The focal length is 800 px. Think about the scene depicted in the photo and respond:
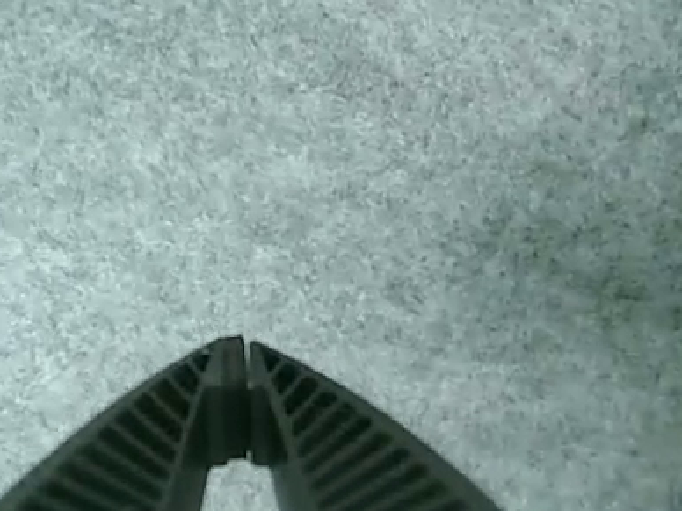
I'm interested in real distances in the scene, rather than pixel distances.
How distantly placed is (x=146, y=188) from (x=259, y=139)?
1.38 inches

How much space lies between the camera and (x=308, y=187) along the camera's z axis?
0.226m

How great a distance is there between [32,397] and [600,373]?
166 mm

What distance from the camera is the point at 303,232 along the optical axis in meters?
0.228

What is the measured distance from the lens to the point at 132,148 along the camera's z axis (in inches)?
8.71

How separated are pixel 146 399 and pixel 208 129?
0.122m

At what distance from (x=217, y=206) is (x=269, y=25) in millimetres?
53

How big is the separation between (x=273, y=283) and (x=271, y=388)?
0.112m

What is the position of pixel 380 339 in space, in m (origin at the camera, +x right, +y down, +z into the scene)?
(0.011, 0.025, 0.236)

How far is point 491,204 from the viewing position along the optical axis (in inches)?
9.06

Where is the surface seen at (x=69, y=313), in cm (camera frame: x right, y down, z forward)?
(-7.9, 1.7, 22.9)

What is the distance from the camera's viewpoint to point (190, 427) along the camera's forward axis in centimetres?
11.1

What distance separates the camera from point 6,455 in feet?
0.771

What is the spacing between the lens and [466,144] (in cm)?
22.6

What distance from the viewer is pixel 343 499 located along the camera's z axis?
0.311 ft

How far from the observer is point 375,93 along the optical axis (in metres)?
0.223

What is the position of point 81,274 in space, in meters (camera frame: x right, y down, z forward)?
(-0.075, 0.006, 0.227)

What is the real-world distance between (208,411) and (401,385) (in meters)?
0.126
